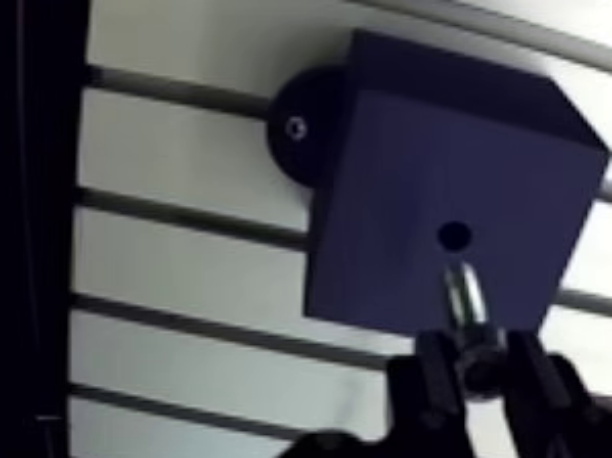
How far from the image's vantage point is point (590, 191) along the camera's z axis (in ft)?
0.708

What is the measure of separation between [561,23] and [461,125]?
84 millimetres

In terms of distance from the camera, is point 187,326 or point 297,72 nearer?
point 297,72

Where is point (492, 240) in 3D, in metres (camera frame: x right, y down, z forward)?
(0.054, 0.003, 0.224)

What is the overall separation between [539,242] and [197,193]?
5.29 inches

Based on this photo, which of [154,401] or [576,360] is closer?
[576,360]

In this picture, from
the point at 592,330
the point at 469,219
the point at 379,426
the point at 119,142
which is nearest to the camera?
the point at 469,219

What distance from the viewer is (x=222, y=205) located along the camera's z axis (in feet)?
0.990

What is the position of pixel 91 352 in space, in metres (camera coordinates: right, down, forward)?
(-0.096, 0.054, 0.337)

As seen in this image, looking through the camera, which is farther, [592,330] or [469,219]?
[592,330]

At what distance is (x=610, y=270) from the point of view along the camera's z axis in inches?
12.09

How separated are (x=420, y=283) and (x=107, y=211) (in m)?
0.137

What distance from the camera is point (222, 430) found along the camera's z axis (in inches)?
13.99

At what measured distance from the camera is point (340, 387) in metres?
0.340

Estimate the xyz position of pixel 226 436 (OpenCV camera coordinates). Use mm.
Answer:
(-38, 96, 357)

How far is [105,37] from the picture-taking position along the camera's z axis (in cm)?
27.2

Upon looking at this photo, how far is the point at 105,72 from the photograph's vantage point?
0.935 ft

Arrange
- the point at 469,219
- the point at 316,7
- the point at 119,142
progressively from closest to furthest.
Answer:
the point at 469,219 < the point at 316,7 < the point at 119,142

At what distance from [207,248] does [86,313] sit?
0.212ft

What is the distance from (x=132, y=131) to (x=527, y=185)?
14.9 cm

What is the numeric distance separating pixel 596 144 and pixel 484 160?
3.4 centimetres

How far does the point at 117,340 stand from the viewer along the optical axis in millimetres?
334

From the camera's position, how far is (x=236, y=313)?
32.4cm
